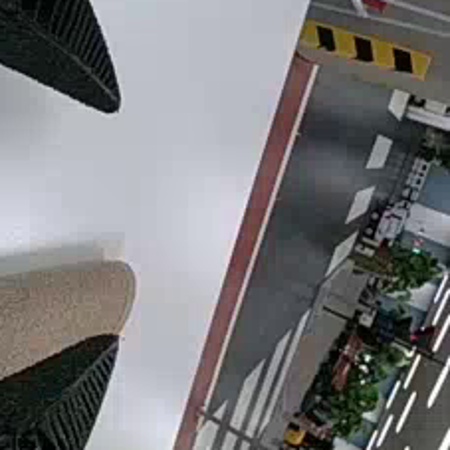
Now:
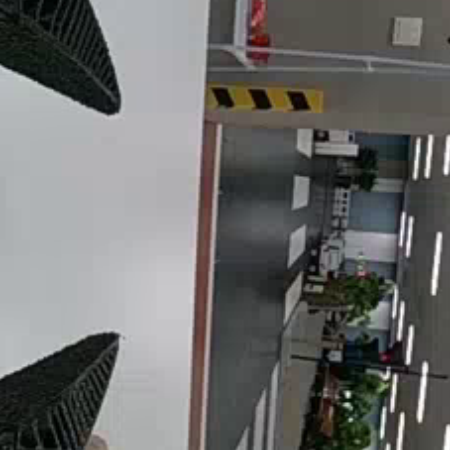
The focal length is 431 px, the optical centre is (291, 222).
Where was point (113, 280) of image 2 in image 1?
[155, 216]
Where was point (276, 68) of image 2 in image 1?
[389, 20]
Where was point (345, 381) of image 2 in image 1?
[369, 346]
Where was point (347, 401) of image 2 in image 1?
[365, 364]
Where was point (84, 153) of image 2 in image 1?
[151, 87]
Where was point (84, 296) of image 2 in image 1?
[121, 227]
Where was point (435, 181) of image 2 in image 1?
out of view
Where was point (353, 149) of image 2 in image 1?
[447, 123]
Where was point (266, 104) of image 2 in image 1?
[368, 56]
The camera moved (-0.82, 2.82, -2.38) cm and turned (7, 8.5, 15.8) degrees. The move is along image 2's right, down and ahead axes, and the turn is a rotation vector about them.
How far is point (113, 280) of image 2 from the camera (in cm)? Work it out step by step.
Match in image 1: (155, 216)
Lens distortion: small
With the camera's turn undone = (155, 216) rotated by (-7, -8.5, -15.8) degrees = (91, 319)
Parallax in y = 319 - 280 = 39 px
Pixels from centre = 319 - 222 = 97 px
Depth = (focal length * move down - pixels from centre * move ahead) / parallax = (431 * 2.82 - 97 * (-2.38)) / 39 = (1215.42 - (-230.86)) / 39 = 1446.28 / 39 = 37.1 cm
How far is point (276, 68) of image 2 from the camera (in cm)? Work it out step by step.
Match in image 1: (389, 20)
Lens distortion: small
With the camera's turn undone = (389, 20) rotated by (-7, -8.5, -15.8) degrees = (273, 74)
Parallax in y = 74 - 68 = 6 px, too small to triangulate
Estimated depth ≈ 196.2 cm
